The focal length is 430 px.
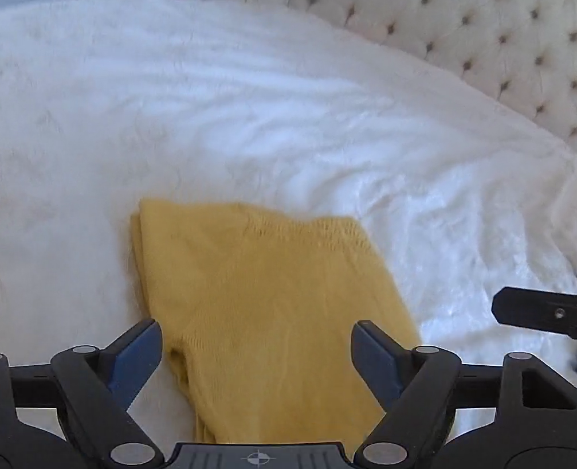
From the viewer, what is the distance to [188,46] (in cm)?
75.7

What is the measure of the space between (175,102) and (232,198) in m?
0.21

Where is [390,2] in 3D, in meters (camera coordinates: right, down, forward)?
(0.386, -0.843, 1.357)

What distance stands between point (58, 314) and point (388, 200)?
447 millimetres

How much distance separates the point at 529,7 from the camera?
3.839 ft

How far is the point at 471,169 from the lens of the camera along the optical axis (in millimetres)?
784

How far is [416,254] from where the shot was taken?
1.616 feet

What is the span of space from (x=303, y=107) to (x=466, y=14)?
39.66 inches

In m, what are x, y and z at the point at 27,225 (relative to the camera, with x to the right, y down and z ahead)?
(-0.219, -0.008, 0.310)

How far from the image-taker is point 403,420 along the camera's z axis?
2.84 inches

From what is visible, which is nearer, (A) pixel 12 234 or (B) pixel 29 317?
(B) pixel 29 317

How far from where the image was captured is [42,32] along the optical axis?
59.8 cm

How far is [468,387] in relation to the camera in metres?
0.09

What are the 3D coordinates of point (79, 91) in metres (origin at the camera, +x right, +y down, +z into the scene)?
(-0.279, -0.194, 0.500)

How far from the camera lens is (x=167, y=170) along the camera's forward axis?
44.9 centimetres

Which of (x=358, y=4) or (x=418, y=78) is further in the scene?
(x=358, y=4)

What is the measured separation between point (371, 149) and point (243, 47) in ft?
1.29

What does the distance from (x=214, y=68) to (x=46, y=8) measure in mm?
390

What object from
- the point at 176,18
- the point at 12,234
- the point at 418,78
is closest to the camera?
the point at 12,234

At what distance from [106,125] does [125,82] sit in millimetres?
130

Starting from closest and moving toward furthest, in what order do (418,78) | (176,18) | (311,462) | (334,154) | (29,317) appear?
(311,462) < (29,317) < (334,154) < (176,18) < (418,78)

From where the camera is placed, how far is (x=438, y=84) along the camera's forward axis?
114.0cm

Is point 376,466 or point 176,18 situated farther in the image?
point 176,18
